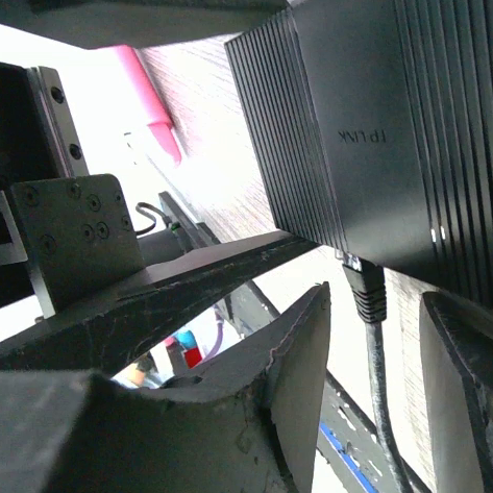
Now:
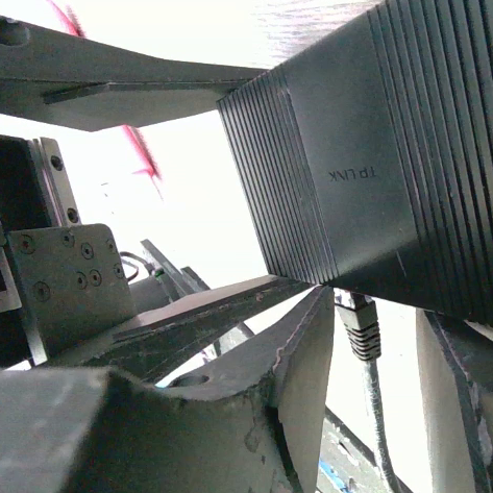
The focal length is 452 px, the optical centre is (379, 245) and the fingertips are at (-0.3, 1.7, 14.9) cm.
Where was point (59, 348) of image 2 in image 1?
[66, 302]
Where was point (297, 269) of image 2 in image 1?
[305, 228]
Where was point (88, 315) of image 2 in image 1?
[95, 267]
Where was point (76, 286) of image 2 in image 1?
[83, 238]
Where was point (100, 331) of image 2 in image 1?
[108, 284]
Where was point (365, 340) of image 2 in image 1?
[371, 303]
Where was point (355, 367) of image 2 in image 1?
[360, 329]
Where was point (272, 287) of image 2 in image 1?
[279, 246]
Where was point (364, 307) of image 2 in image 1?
[371, 270]
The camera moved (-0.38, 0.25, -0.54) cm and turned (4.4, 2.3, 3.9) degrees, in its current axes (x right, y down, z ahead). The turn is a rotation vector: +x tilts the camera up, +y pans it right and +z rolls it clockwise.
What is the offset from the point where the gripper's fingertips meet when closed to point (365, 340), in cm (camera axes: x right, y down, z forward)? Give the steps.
In image 1: (371, 303)
Lens distortion: small
With the camera's turn undone = (371, 303) rotated by (-4.4, -2.3, -3.9) degrees = (358, 340)
Disparity in x = 358 - 365 = -7 px, too small to triangulate
Depth ≈ 15.4 cm
Right of the camera = (x - centre x) × depth / focal length = (365 - 379) × 15.4 / 452 = -0.5 cm
Down from the camera = (y - centre y) × depth / focal length = (340 - 245) × 15.4 / 452 = 3.2 cm
Offset = (right, down, depth) - fingertips = (-0.5, 3.2, 15.4) - (-0.3, 1.7, 14.9) = (-0.2, 1.5, 0.5) cm
Would the fingertips close on that exact spot? maybe
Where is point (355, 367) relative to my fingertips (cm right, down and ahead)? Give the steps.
In image 1: (360, 329)
Lens distortion: small
With the camera's turn undone = (360, 329) rotated by (-4.4, -2.3, -3.9) degrees = (348, 367)
Disparity in x = 348 - 355 = -7 px, too small to triangulate
Depth ≈ 21.3 cm
Right of the camera = (x - centre x) × depth / focal length = (355 - 379) × 21.3 / 452 = -1.1 cm
Down from the camera = (y - centre y) × depth / focal length = (367 - 245) × 21.3 / 452 = 5.7 cm
Offset = (right, down, depth) - fingertips = (-1.1, 5.7, 21.3) - (-0.3, 1.7, 14.9) = (-0.8, 4.0, 6.4) cm
Would the fingertips close on that exact spot? no
